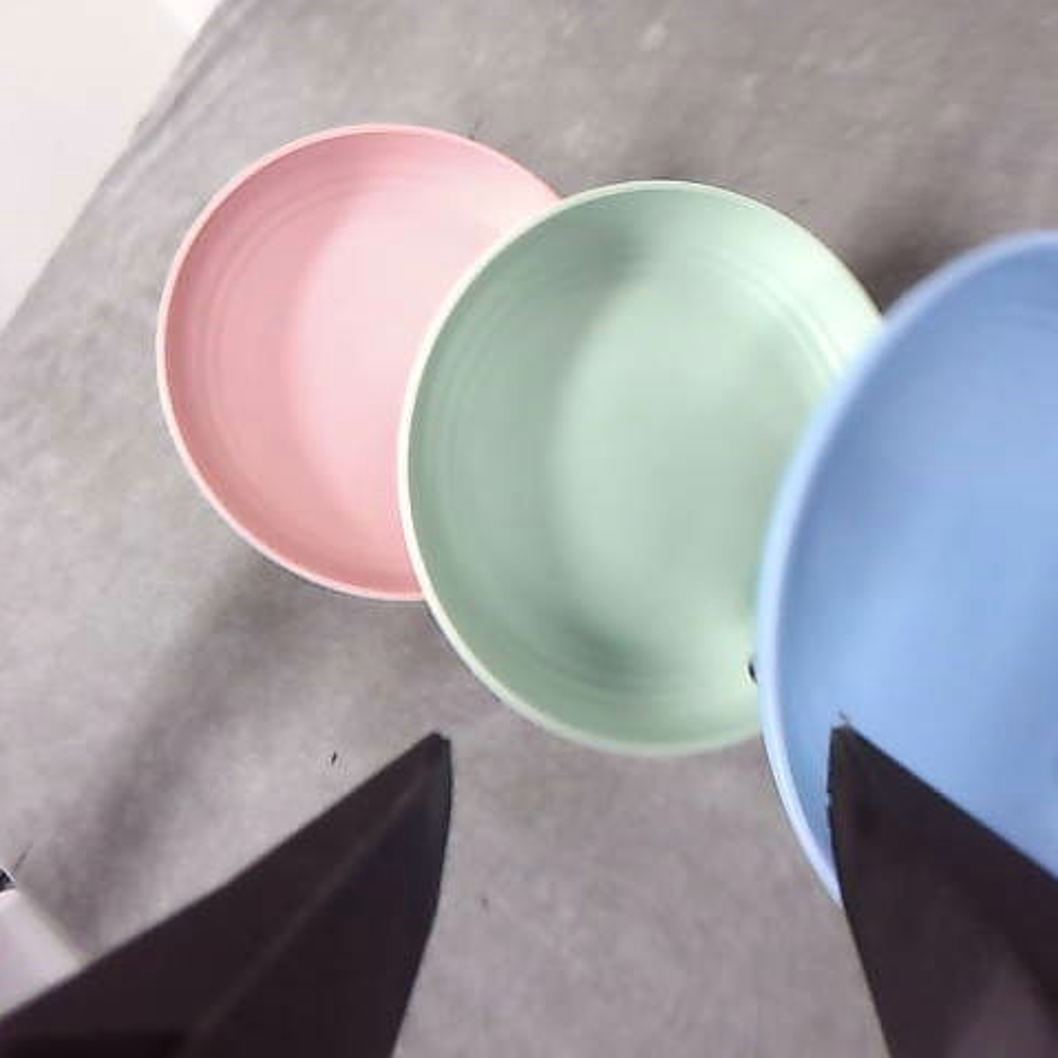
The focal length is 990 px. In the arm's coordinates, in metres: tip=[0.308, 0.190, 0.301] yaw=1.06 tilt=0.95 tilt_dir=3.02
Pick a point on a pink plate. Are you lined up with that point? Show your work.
Pink plate: pixel (310, 352)
Where the gripper would land if lowered vertically: (1001, 948)
Gap right in the picture ≈ -0.231 m
Gap up in the picture ≈ 0.236 m
Picture right, in the arm's axes = (cos(yaw), sin(yaw)) = (cos(1.06), sin(1.06)) = (0.489, 0.872)
Picture up, in the arm's axes = (-sin(yaw), cos(yaw)) = (-0.872, 0.489)
Move = gap right × picture right + gap up × picture up = -0.231 × (0.489, 0.872) + 0.236 × (-0.872, 0.489) = (-0.319, -0.086) m
New position = tip + move = (0.308, 0.190) + (-0.319, -0.086) = (-0.011, 0.104) m
Length of the move = √((-0.319)² + (-0.086)²) = 0.330 m
Lined up (within 0.02 m)? 0.330 ≥ 0.02, so no
